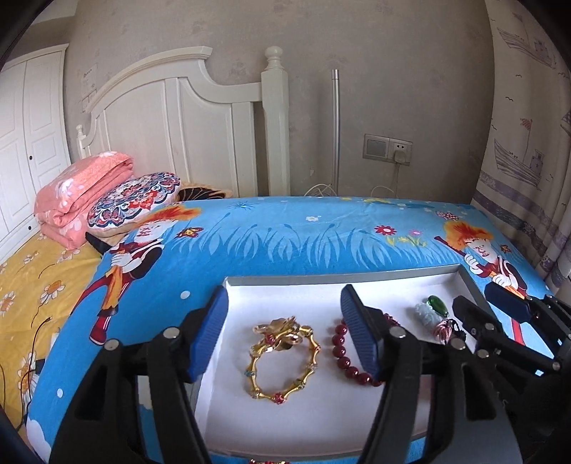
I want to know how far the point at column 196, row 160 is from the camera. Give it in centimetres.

about 83.7cm

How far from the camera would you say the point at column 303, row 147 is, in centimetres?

about 75.1cm

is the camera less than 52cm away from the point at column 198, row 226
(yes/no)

yes

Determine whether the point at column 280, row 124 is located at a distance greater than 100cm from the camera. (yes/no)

no

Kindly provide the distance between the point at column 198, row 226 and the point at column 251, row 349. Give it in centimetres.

about 26.7cm

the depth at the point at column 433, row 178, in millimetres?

about 664mm

